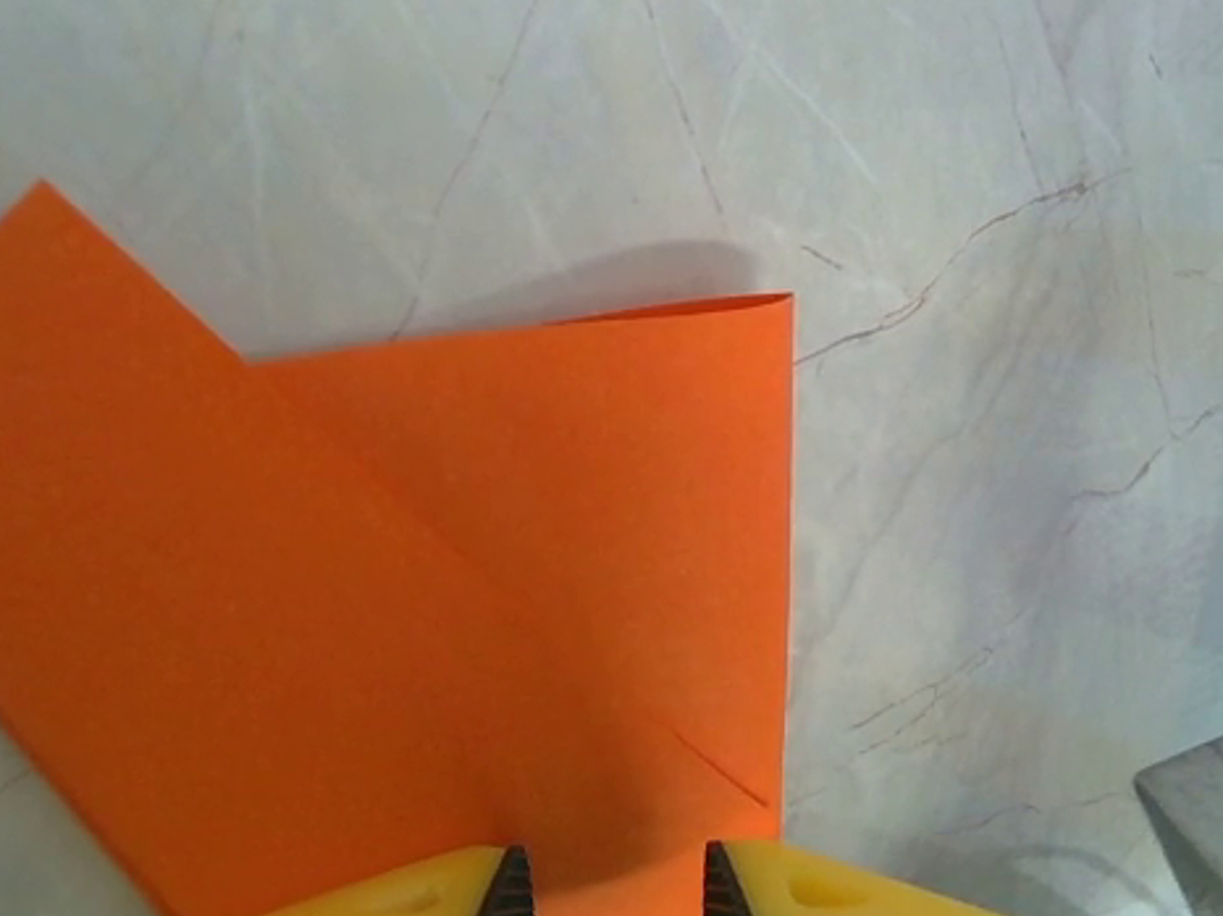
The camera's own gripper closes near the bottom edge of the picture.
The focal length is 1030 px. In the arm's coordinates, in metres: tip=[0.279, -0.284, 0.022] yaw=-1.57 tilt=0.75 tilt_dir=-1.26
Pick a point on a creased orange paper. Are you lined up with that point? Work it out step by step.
Creased orange paper: pixel (434, 578)
Spot straight below the gripper: (580, 871)
Error right in the image: about -0.014 m
Error up in the image: about 0.032 m
Image right, in the arm's axes = (cos(yaw), sin(yaw)) = (cos(-1.57), sin(-1.57)) = (0.001, -1.000)
Image up, in the arm's axes = (-sin(yaw), cos(yaw)) = (1.000, 0.001)
Move = error right * image right + error up * image up = -0.014 * (0.001, -1.000) + 0.032 * (1.000, 0.001) = (0.032, 0.014) m
Goal = tip + move = (0.279, -0.284) + (0.032, 0.014) = (0.311, -0.270) m
Distance to move = sqrt(0.032^2 + 0.014^2) = 0.035 m
Lined up (within 0.02 m)? 0.035 >= 0.02, so no
